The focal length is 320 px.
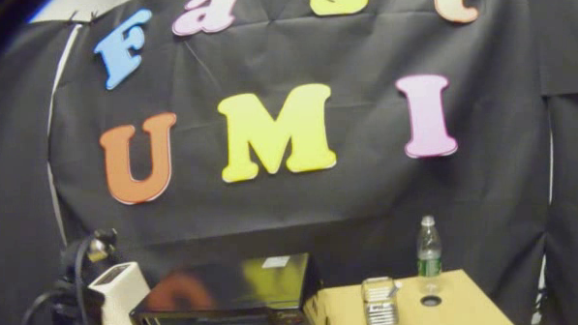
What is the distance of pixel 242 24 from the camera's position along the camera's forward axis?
3.364 ft

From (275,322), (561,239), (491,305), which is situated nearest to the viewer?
(275,322)

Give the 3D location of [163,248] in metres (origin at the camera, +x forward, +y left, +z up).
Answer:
(0.981, 0.458, -0.285)

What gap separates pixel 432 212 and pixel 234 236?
64.2 cm

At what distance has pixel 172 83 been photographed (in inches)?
40.56

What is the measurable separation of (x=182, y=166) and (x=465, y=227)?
97.8 centimetres

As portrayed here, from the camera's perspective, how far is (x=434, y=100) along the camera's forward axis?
92.6 centimetres

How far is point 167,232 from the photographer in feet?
3.239

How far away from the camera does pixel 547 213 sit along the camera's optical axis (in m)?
0.820

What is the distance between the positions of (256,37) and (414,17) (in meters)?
0.554

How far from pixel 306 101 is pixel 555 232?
1010mm

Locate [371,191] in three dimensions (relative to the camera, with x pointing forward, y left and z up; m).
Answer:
(0.926, -0.252, -0.099)

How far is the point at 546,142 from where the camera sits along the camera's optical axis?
0.831 meters

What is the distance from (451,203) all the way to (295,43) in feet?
2.685

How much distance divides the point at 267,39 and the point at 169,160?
0.543 meters

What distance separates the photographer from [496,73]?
0.913 metres

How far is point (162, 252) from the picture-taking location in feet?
3.212

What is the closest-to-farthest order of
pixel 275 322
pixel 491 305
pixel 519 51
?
pixel 275 322
pixel 491 305
pixel 519 51

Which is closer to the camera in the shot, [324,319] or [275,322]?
[275,322]

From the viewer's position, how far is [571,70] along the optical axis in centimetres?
68.3

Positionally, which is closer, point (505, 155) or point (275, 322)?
point (275, 322)

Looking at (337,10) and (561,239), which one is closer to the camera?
(561,239)

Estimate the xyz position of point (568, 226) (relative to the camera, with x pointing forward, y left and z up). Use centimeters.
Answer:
(69.3, -90.3, -19.6)
